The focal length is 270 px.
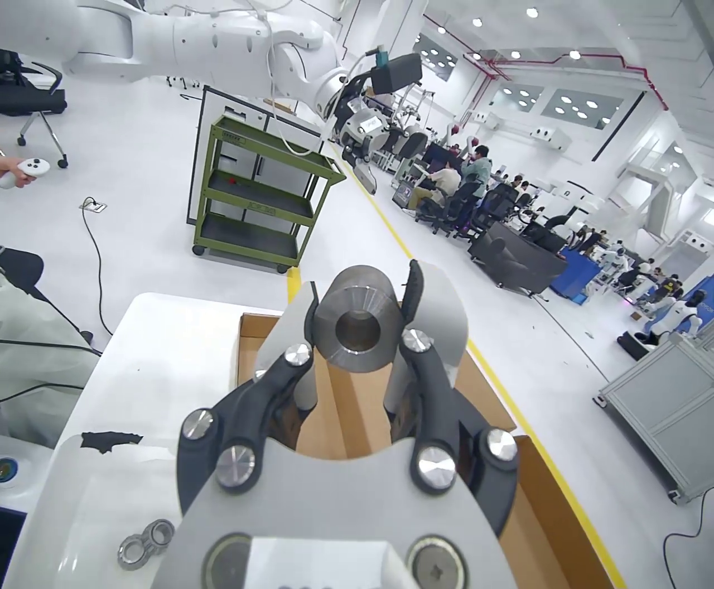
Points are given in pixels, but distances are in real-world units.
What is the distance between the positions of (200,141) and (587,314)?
494.3 centimetres

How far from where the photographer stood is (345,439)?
18.98 inches

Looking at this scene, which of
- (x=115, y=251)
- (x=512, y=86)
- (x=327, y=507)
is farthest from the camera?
(x=512, y=86)

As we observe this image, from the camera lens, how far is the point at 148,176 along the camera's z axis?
200.6cm

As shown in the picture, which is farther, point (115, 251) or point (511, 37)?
point (511, 37)

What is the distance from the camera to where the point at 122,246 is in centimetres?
139.2

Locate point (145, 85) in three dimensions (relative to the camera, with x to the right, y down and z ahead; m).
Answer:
(-3.219, -3.129, 3.931)

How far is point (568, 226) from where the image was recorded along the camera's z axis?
8.528 feet

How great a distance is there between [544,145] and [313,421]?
728.1 cm

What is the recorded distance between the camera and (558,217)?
2.687 meters

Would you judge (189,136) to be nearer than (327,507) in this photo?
No

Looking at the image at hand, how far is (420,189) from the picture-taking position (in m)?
3.629

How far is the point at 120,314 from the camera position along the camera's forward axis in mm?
1107

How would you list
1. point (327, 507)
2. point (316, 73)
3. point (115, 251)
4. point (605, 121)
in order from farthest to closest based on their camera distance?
point (605, 121)
point (115, 251)
point (316, 73)
point (327, 507)

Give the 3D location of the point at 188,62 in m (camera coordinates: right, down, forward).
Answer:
(-0.237, -0.327, 0.369)

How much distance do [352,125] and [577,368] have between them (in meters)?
3.059

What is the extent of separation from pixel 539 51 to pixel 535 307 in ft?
18.226

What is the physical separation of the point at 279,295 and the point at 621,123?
6.723m

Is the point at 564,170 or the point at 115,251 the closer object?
the point at 115,251

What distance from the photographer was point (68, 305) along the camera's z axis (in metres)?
1.039

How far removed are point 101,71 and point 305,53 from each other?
0.290m

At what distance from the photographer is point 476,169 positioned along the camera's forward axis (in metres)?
3.504

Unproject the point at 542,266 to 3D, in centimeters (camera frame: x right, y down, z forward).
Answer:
(212.2, -18.8, 283.4)
